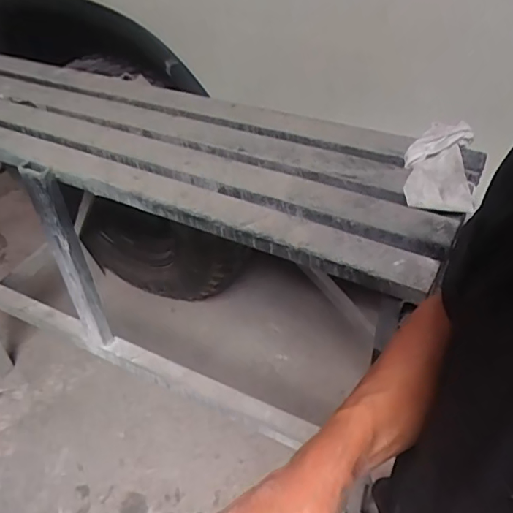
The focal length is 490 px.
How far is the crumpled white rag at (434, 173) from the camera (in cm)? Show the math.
Edge pixels: (437, 122), (437, 211)
Physical span ≈ 11.8 cm
Apparent span = 211 - 122 = 89 px
Distance from the camera = focal length · physical span / apparent span = 490 · 11.8 / 89 = 65.0 cm
